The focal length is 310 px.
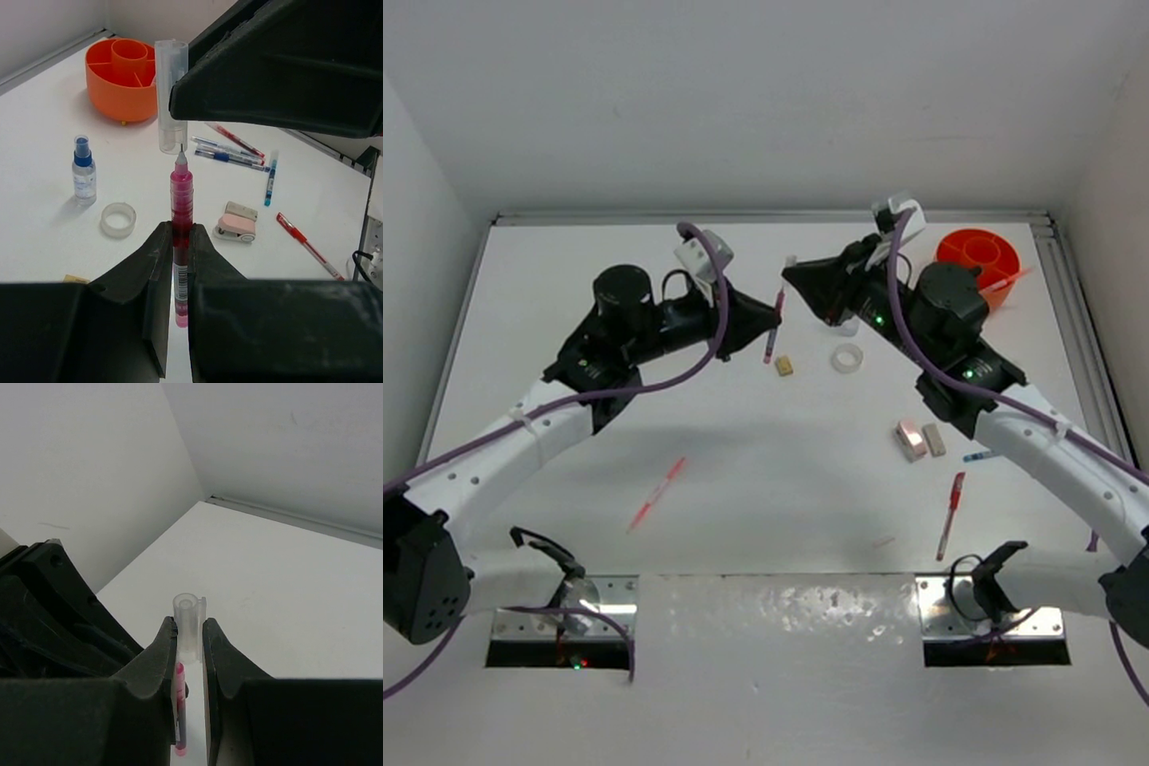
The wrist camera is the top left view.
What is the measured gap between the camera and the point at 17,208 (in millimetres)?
448

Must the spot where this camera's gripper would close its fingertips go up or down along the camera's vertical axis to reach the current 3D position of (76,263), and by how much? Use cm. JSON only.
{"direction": "down", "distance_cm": 7.9}

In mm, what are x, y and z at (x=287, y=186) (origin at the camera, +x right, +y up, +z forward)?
(182, 8, 590)

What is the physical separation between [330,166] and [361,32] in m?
0.595

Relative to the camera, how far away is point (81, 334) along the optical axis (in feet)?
0.121

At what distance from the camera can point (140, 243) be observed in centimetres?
46.0

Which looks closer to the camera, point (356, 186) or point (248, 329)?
point (248, 329)

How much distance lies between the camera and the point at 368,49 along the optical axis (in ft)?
0.363

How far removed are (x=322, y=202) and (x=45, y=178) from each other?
48.8 centimetres

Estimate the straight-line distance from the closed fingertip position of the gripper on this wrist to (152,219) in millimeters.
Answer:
342

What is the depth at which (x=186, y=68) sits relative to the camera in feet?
0.348

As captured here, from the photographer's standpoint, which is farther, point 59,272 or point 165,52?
point 59,272

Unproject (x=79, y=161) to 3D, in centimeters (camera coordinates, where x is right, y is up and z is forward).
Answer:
(-14.5, 3.9, 40.3)

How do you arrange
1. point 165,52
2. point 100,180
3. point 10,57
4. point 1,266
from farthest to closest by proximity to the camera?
point 10,57 → point 100,180 → point 1,266 → point 165,52

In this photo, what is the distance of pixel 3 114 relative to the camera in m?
0.543

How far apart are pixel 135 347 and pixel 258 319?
38 mm

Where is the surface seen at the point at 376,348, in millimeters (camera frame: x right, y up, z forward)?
(19, -16, 31)

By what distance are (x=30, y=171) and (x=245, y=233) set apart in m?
0.349

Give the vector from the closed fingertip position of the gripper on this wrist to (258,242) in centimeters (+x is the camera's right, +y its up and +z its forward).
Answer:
(11.5, -6.4, 35.6)

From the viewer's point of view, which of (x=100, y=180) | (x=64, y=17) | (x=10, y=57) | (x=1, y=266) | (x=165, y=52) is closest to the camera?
(x=165, y=52)

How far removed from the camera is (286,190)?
58.6 centimetres

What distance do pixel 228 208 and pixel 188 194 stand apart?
1.283 feet

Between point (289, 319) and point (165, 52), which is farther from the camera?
point (165, 52)

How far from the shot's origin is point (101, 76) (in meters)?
0.552

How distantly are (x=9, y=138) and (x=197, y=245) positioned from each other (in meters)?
0.518

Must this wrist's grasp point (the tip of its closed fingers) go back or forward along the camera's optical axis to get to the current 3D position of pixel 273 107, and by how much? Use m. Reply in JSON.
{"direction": "back", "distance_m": 0.034}

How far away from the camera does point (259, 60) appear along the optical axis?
104mm
